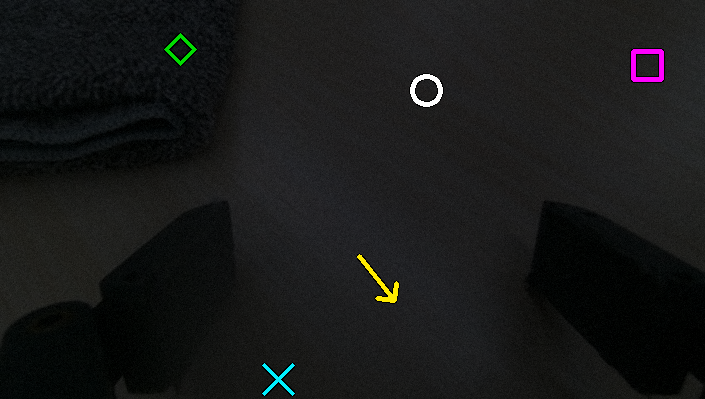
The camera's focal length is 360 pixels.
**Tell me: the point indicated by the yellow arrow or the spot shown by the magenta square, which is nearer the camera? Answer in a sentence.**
That's the point indicated by the yellow arrow.

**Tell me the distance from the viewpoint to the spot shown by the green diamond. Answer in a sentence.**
That's 12.0 centimetres.

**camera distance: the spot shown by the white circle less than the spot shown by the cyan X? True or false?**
False.

